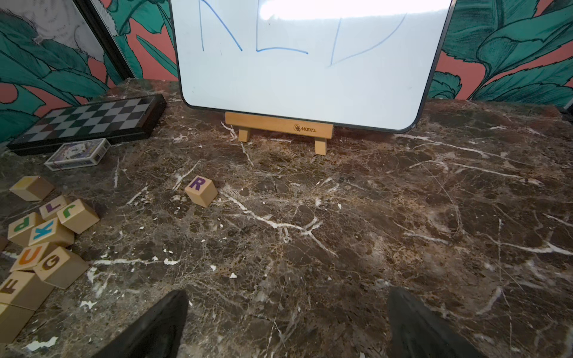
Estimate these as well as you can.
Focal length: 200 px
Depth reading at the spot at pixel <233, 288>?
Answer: Its depth is about 0.23 metres.
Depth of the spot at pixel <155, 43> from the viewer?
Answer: Estimated at 0.59 metres.
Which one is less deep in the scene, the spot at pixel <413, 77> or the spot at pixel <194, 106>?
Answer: The spot at pixel <413, 77> is in front.
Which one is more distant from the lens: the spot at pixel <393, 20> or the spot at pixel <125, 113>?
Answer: The spot at pixel <125, 113> is the more distant one.
